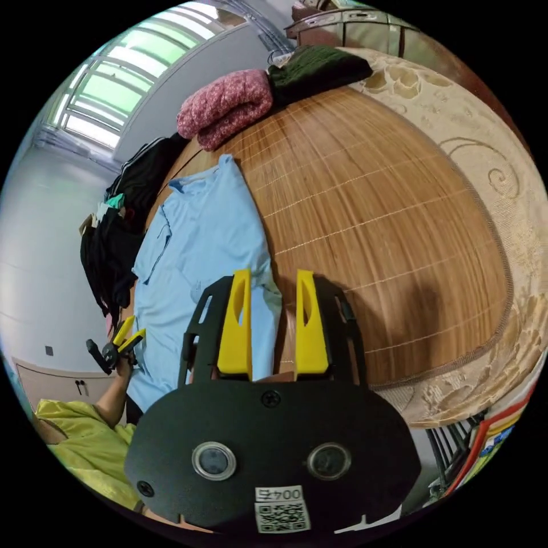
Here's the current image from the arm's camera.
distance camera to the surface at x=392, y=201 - 151 millimetres.
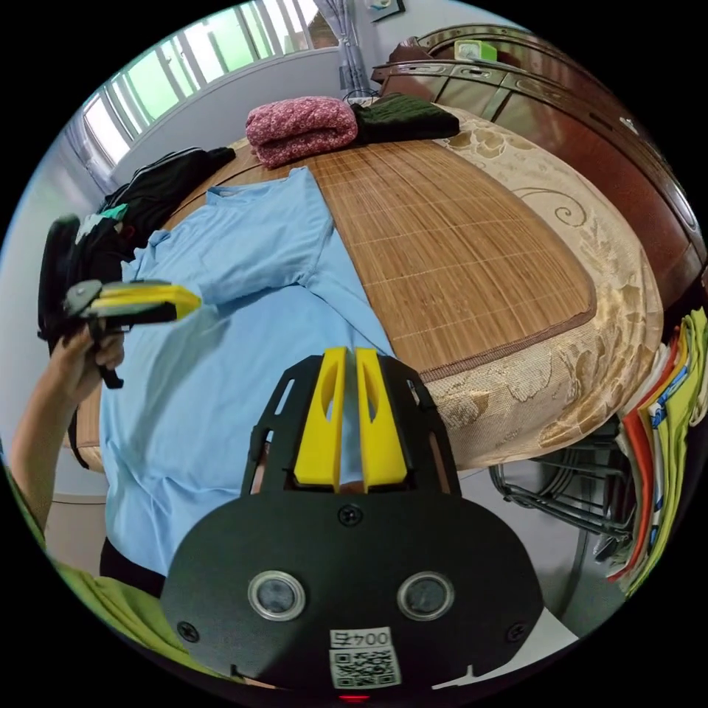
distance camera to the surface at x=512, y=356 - 168 millimetres.
